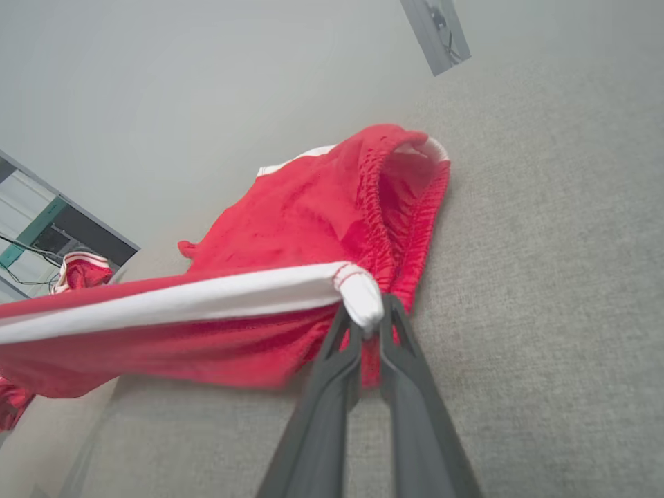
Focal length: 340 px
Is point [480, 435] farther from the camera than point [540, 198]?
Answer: no
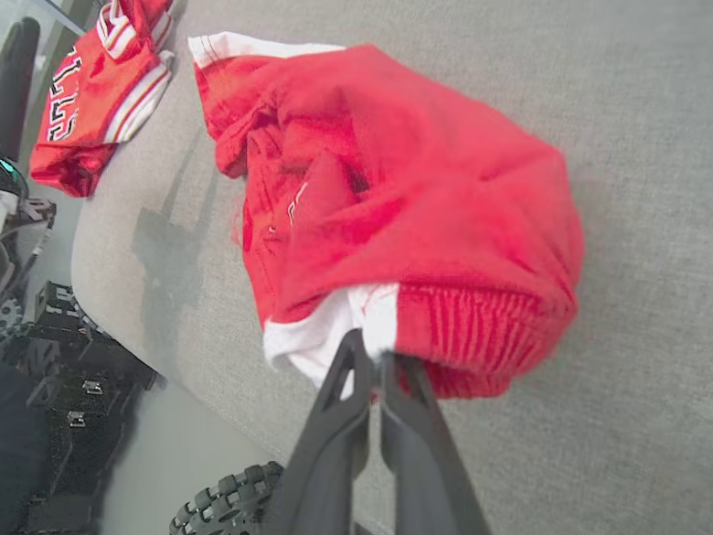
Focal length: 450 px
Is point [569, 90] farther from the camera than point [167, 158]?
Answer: no
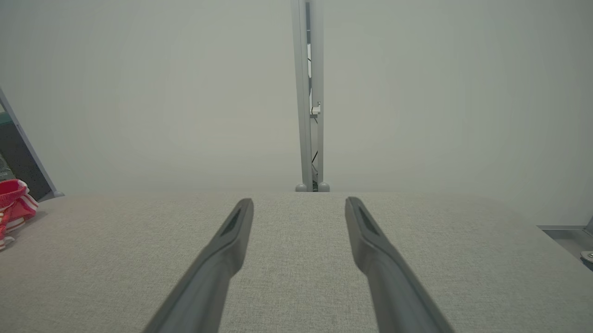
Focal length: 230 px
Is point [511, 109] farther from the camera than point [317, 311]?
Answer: yes
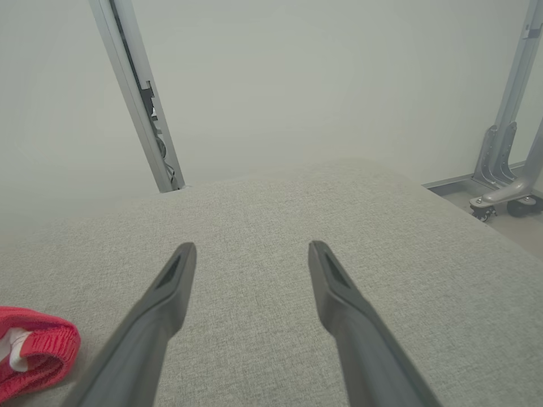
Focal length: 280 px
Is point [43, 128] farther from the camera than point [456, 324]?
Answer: yes
